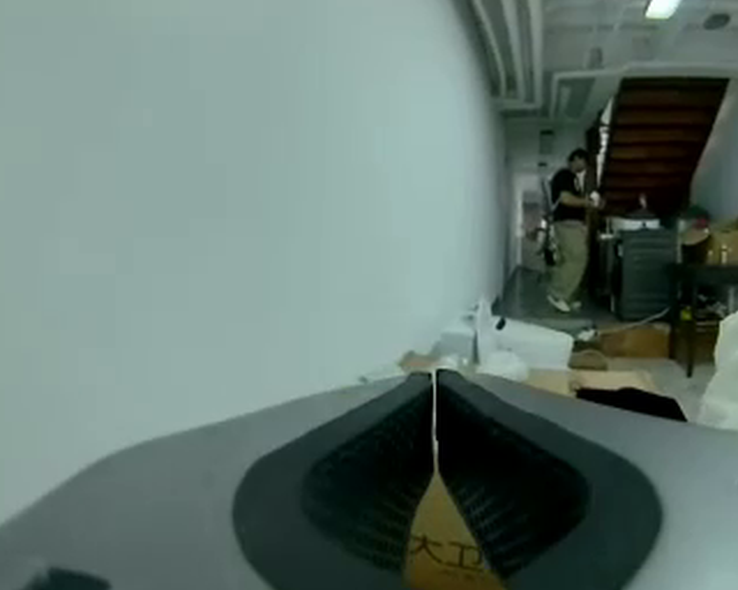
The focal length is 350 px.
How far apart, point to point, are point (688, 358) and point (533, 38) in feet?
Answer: 8.7 feet.
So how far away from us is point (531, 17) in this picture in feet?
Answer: 5.1 feet.
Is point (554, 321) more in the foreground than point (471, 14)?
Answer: No.
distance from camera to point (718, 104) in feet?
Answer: 7.1 feet.
